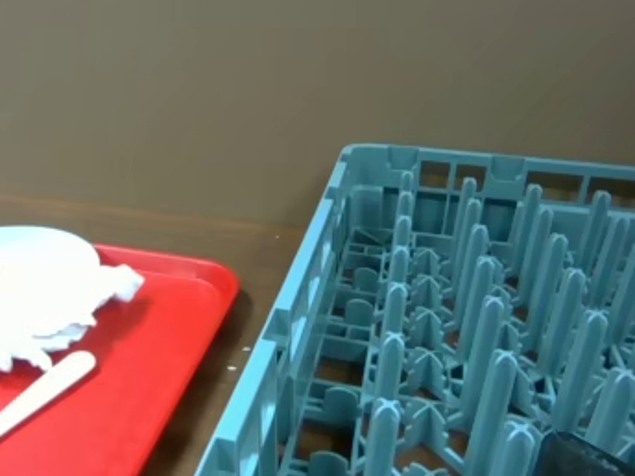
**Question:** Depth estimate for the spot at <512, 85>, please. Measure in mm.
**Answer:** The camera is 553 mm from the spot at <512, 85>.

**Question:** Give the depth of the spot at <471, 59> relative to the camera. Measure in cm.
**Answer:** The camera is 54.8 cm from the spot at <471, 59>.

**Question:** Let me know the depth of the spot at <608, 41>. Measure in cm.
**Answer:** Its depth is about 53.0 cm.

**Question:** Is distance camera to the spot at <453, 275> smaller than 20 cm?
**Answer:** no

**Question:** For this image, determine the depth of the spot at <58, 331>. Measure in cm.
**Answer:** Its depth is about 39.5 cm.

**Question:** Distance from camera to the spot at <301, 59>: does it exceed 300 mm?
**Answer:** yes

